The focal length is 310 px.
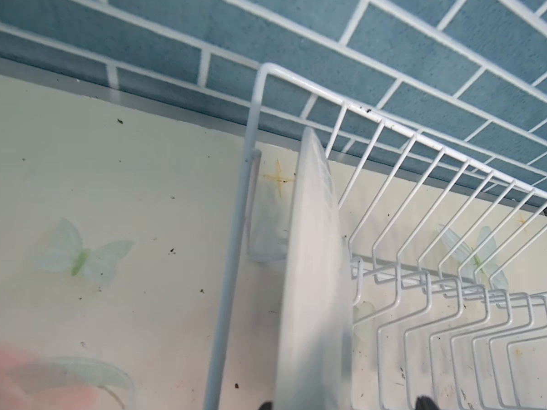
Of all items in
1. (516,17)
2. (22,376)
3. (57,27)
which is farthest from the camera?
(57,27)

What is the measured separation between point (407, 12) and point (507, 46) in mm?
98

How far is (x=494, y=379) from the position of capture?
0.255 metres

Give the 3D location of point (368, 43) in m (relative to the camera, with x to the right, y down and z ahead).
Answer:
(0.078, -0.120, 0.247)

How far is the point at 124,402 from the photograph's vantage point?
18.6 cm

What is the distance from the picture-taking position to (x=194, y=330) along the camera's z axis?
212mm

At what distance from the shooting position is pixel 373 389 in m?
0.222

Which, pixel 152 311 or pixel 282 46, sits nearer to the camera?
pixel 152 311

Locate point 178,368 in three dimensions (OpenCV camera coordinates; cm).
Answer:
(-5.7, 9.6, 20.0)

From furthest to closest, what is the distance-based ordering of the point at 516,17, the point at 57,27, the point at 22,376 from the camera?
the point at 57,27
the point at 516,17
the point at 22,376

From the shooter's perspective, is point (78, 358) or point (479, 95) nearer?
point (78, 358)

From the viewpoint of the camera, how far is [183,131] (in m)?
0.280

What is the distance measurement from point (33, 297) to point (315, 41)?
0.240 meters

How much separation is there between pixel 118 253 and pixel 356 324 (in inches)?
7.00

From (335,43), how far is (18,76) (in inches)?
8.85

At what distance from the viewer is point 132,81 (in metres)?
0.296

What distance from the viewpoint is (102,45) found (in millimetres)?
272

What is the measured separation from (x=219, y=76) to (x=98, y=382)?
0.222m

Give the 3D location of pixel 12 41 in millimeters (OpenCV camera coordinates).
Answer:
(-174, -104, 275)

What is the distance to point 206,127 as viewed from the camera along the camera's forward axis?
0.288m

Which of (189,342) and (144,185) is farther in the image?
(144,185)

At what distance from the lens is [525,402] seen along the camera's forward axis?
253 millimetres

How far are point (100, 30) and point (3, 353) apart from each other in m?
0.201
